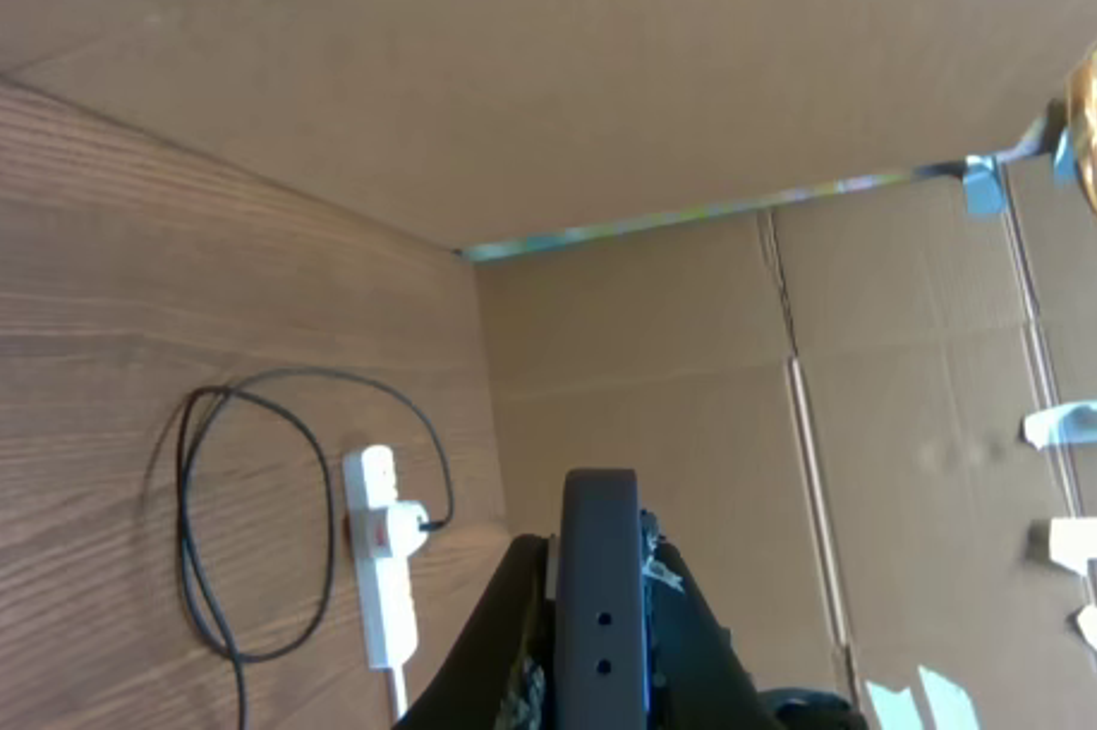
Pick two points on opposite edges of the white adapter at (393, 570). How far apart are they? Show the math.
True size ~ 21.0 cm
Edge pixels: (380, 445), (404, 664)
Size in pixels = sqrt((404 - 380)**2 + (664 - 445)**2) = 220 px
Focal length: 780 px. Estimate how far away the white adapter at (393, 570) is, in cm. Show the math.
Depth = focal length * true size / size in pixels = 780 * 21.0 / 220 = 74.5 cm
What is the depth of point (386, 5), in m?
0.456
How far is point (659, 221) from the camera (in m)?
1.079
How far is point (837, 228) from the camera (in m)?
1.054
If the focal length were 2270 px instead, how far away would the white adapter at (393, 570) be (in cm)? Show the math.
Depth = focal length * true size / size in pixels = 2270 * 21.0 / 220 = 216.7 cm
